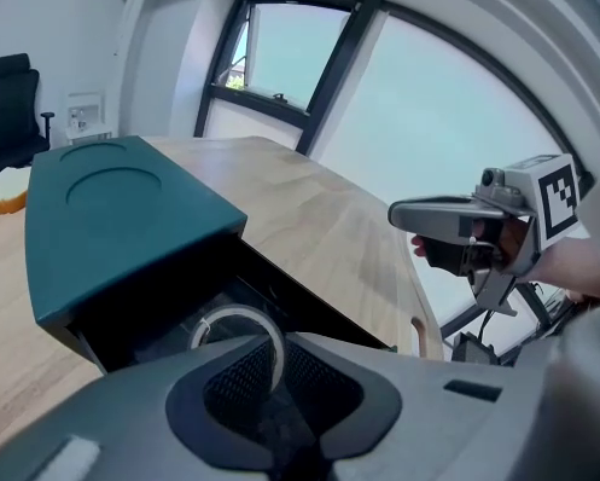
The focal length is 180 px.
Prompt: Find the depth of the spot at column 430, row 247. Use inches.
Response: 6.9 in.

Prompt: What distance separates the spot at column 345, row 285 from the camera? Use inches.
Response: 9.6 in.

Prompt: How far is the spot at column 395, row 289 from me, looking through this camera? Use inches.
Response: 11.5 in.

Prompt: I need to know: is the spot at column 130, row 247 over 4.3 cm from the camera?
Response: Yes.

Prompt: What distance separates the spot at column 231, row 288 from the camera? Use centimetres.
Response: 16.8 cm.

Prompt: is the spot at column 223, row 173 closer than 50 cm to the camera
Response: Yes.

